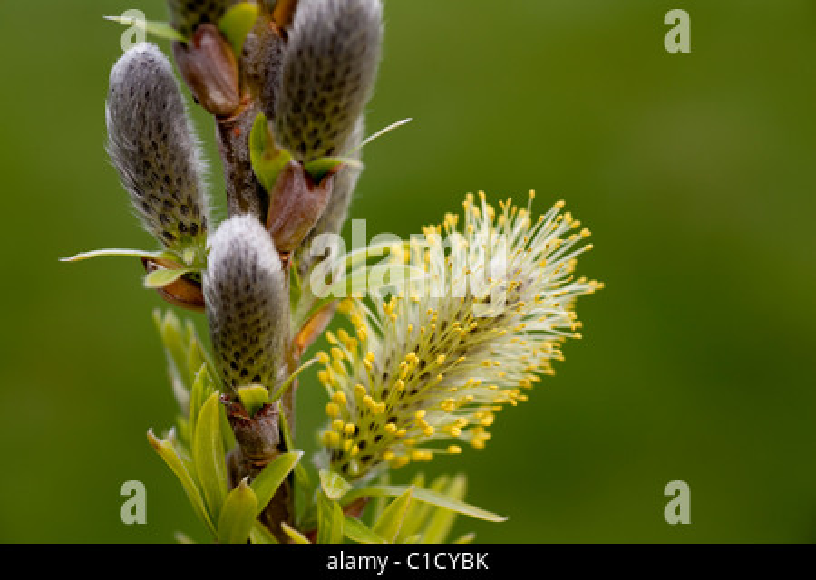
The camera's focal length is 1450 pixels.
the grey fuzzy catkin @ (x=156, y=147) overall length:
20 millimeters.
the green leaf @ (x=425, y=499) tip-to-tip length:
17 millimeters.
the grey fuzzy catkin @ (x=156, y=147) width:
9 millimeters.
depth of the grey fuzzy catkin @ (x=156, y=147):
144 millimeters.
